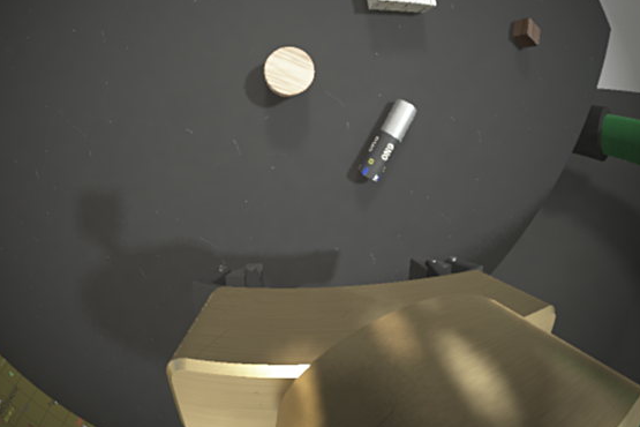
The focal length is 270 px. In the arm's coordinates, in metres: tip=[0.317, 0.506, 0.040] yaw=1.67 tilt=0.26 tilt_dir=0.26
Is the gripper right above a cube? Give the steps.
Cube: at (526, 32)
Spot straight below the gripper: (320, 229)
Gap right in the image ≈ 0.211 m
Gap up in the image ≈ 0.199 m
Image right, in the arm's axes = (cos(yaw), sin(yaw)) = (cos(1.67), sin(1.67)) = (-0.099, 0.995)
Image up, in the arm's axes = (-sin(yaw), cos(yaw)) = (-0.995, -0.099)
Move = gap right · image right + gap up · image up = 0.211 · (-0.099, 0.995) + 0.199 · (-0.995, -0.099) = (-0.219, 0.190) m
New position = tip + move = (0.317, 0.506) + (-0.219, 0.190) = (0.098, 0.696) m
Length of the move = √((-0.219)² + 0.190²) = 0.290 m
Lined up (within 0.02 m)? 0.290 ≥ 0.02, so no
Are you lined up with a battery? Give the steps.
Battery: at (388, 140)
Spot straight below the gripper: (320, 229)
Gap right in the image ≈ 0.046 m
Gap up in the image ≈ 0.078 m
Image right, in the arm's axes = (cos(yaw), sin(yaw)) = (cos(1.67), sin(1.67)) = (-0.099, 0.995)
Image up, in the arm's axes = (-sin(yaw), cos(yaw)) = (-0.995, -0.099)
Move = gap right · image right + gap up · image up = 0.046 · (-0.099, 0.995) + 0.078 · (-0.995, -0.099) = (-0.082, 0.038) m
New position = tip + move = (0.317, 0.506) + (-0.082, 0.038) = (0.235, 0.544) m
Length of the move = √((-0.082)² + 0.038²) = 0.090 m
Lined up (within 0.02 m)? 0.090 ≥ 0.02, so no
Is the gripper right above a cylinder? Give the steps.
Cylinder: at (288, 72)
Spot straight below the gripper: (320, 229)
Gap right in the image ≈ -0.029 m
Gap up in the image ≈ 0.123 m
Image right, in the arm's axes = (cos(yaw), sin(yaw)) = (cos(1.67), sin(1.67)) = (-0.099, 0.995)
Image up, in the arm's axes = (-sin(yaw), cos(yaw)) = (-0.995, -0.099)
Move = gap right · image right + gap up · image up = -0.029 · (-0.099, 0.995) + 0.123 · (-0.995, -0.099) = (-0.120, -0.041) m
New position = tip + move = (0.317, 0.506) + (-0.120, -0.041) = (0.197, 0.465) m
Length of the move = √((-0.120)² + (-0.041)²) = 0.127 m
Lined up (within 0.02 m)? 0.127 ≥ 0.02, so no
